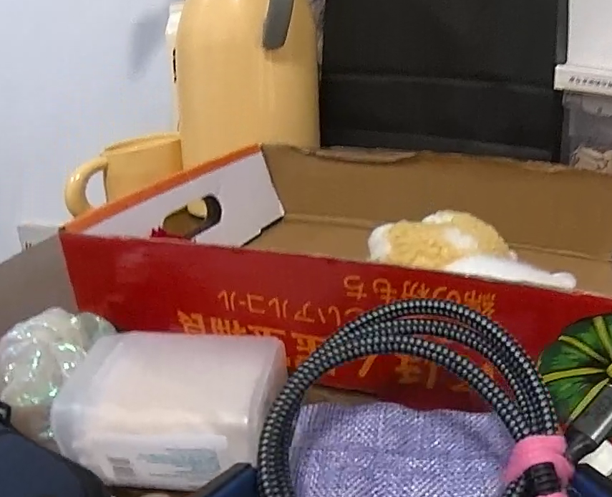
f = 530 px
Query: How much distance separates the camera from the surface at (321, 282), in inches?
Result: 8.5 in from the camera.
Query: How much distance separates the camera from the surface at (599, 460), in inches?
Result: 6.5 in from the camera.
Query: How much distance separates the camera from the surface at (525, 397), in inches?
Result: 5.1 in from the camera.
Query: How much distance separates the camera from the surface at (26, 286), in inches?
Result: 16.4 in from the camera.
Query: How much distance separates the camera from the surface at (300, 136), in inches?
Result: 19.7 in from the camera.
